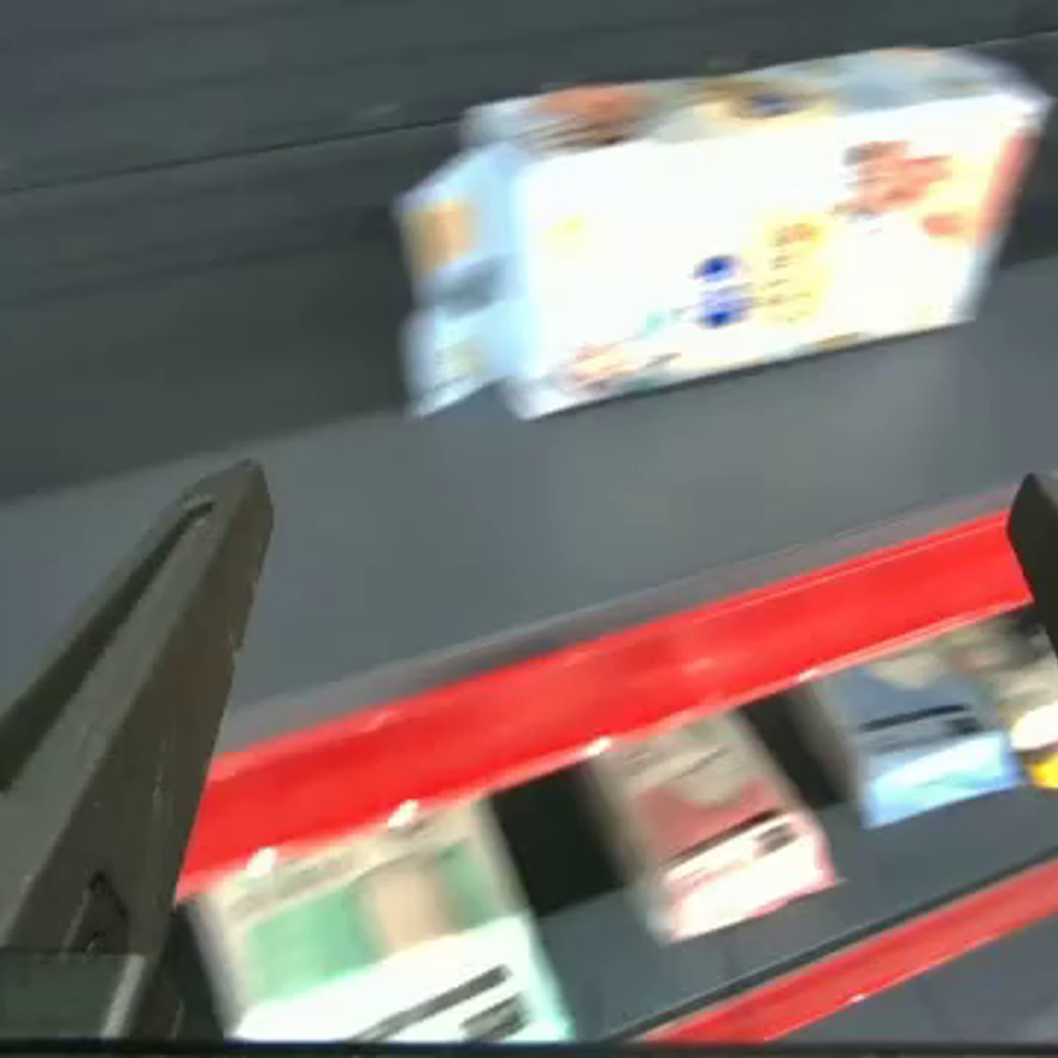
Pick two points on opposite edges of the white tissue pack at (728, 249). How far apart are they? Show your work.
Real span ≈ 10.9 cm
Endpoints: (706, 76), (743, 368)
Span in the image = √((743 - 706)² + (368 - 76)²) = 294 px
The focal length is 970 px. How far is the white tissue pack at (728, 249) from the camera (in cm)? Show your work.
Depth = focal length · real span / span in the image = 970 · 10.9 / 294 = 36.0 cm
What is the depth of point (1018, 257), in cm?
46.7
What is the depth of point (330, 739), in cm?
29.6
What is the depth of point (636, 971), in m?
0.613
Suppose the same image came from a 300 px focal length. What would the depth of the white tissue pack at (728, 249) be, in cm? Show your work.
Depth = focal length · real span / span in the image = 300 · 10.9 / 294 = 11.1 cm
